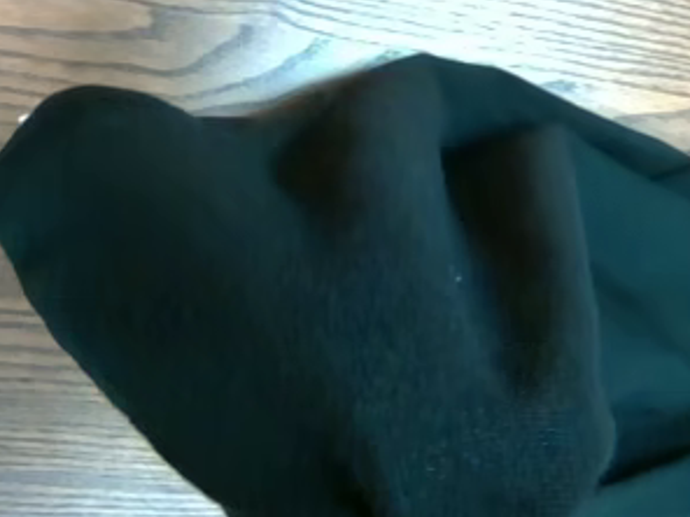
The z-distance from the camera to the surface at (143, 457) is 0.33m.
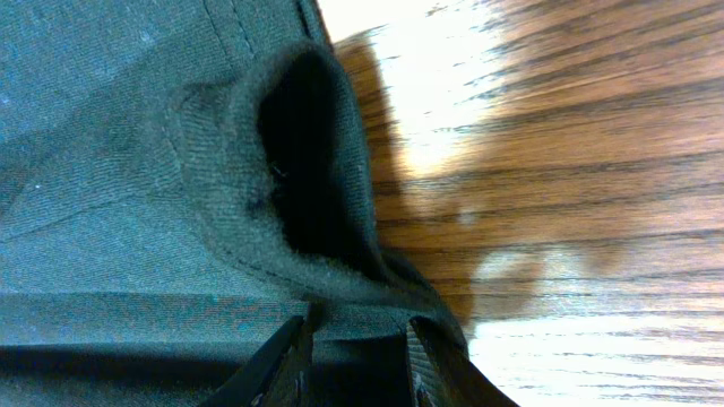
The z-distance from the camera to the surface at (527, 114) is 0.07m.
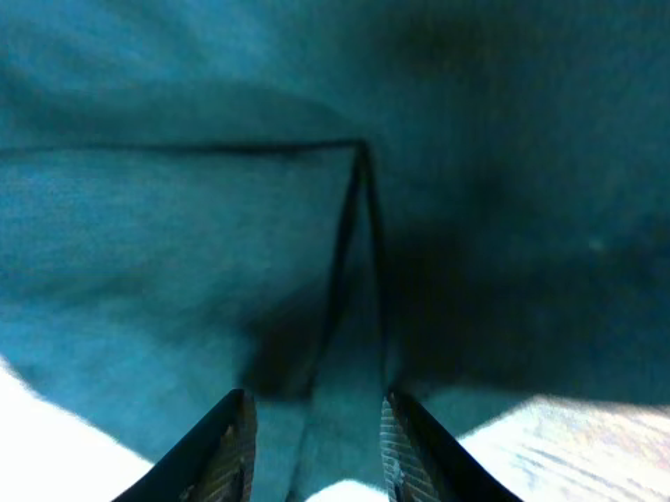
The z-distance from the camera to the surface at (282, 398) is 0.13m.
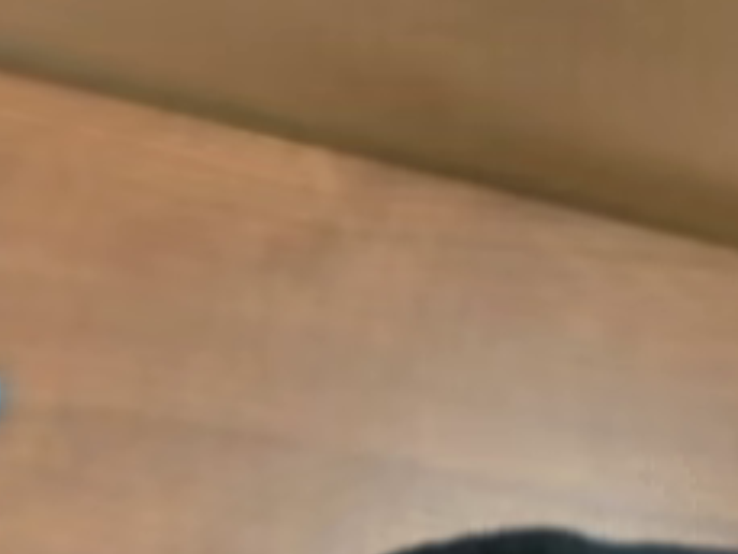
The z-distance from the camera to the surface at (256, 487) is 0.50m.
